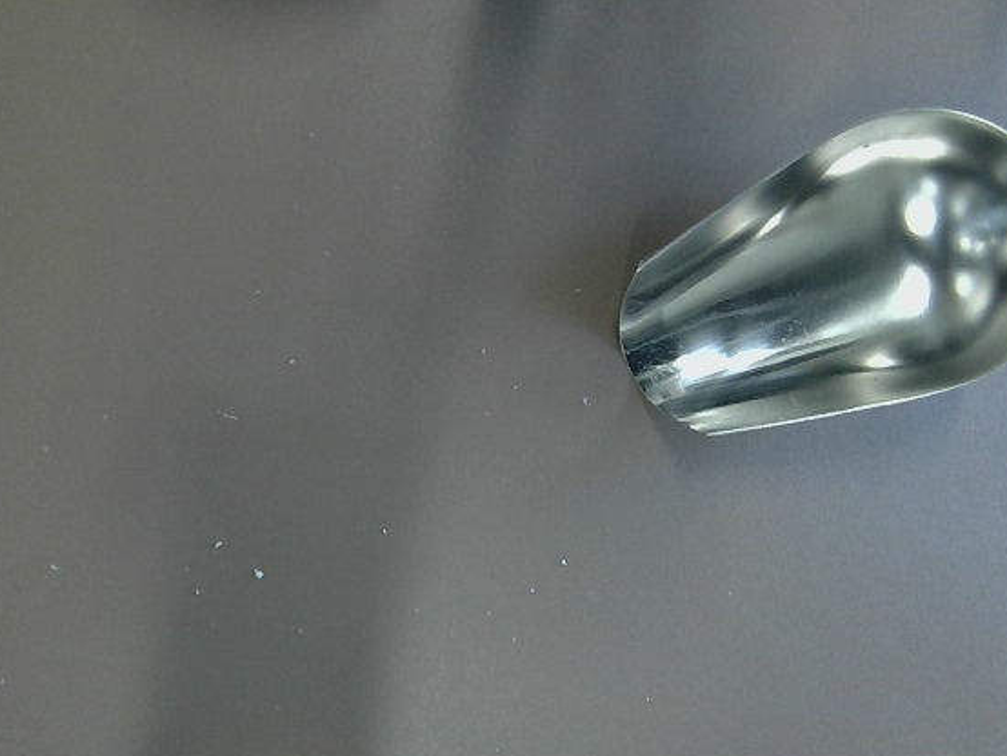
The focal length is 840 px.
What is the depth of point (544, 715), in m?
0.324
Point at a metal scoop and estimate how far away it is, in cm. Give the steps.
Pixel: (837, 282)
Edge pixels: (808, 153), (857, 410)
Span in pixels = √((857 − 808)² + (410 − 153)²) = 262 px
Actual span ≈ 9.5 cm
Depth = focal length × actual span / span in pixels = 840 × 9.5 / 262 = 30.5 cm
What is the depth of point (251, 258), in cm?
32.8
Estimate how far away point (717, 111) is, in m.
0.328
